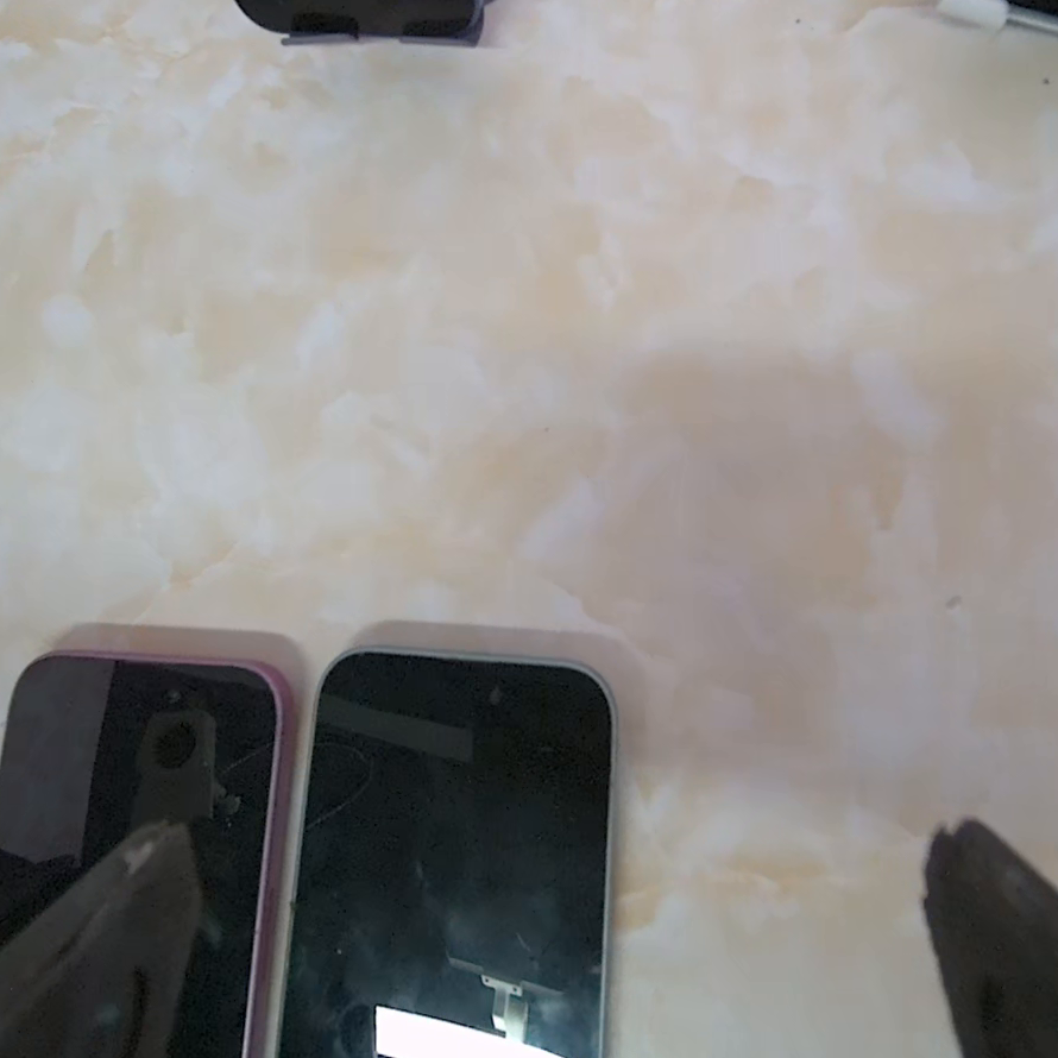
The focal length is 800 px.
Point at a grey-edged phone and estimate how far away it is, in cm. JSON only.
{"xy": [445, 981], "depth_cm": 17.3}
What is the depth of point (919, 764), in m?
0.180
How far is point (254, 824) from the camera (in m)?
0.184
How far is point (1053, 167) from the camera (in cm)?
20.9
